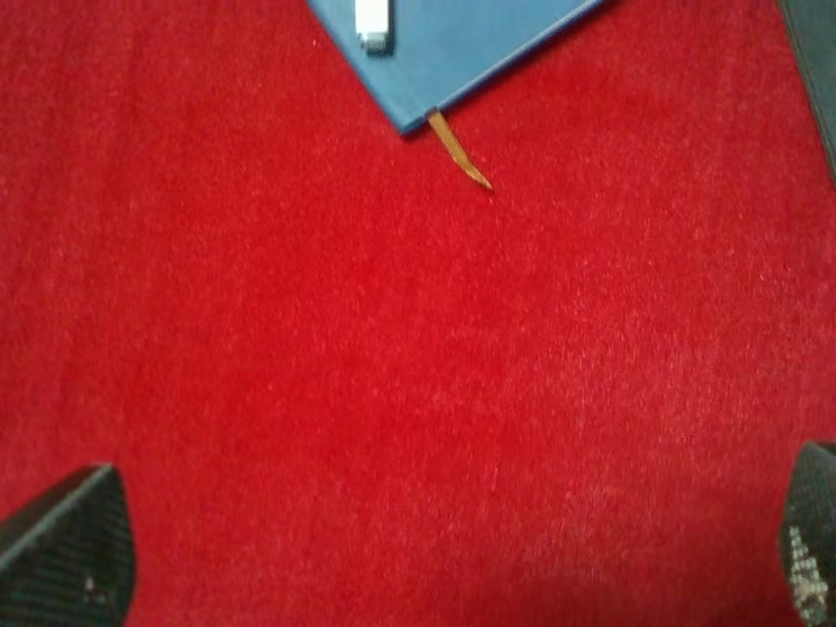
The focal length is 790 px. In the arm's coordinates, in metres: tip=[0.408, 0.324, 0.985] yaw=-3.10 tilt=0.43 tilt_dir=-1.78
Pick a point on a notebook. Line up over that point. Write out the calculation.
Notebook: pixel (451, 45)
Where the gripper would land: (370, 391)
Gap right in the picture ≈ 0.038 m
Gap up in the picture ≈ 0.158 m
Picture right, in the arm's axes = (cos(yaw), sin(yaw)) = (cos(-3.10), sin(-3.10)) = (-0.999, -0.042)
Picture up, in the arm's axes = (-sin(yaw), cos(yaw)) = (0.042, -0.999)
Move = gap right × picture right + gap up × picture up = 0.038 × (-0.999, -0.042) + 0.158 × (0.042, -0.999) = (-0.031, -0.159) m
New position = tip + move = (0.408, 0.324) + (-0.031, -0.159) = (0.377, 0.165) m
Length of the move = √((-0.031)² + (-0.159)²) = 0.162 m
Lined up before the move (within 0.02 m)? 0.162 ≥ 0.02, so no
